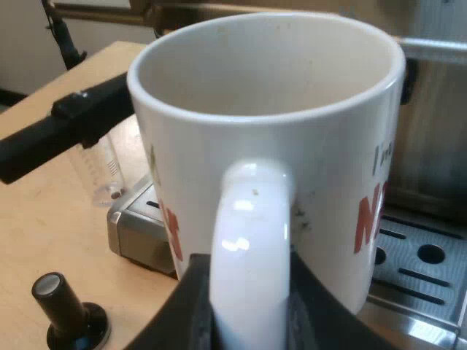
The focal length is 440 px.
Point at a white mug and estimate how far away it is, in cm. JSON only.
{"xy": [260, 175], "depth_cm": 11.1}
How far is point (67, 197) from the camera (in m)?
0.52
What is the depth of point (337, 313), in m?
0.08
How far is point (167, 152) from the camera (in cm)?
12.9
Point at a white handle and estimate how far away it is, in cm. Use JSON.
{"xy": [249, 282], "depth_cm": 8.8}
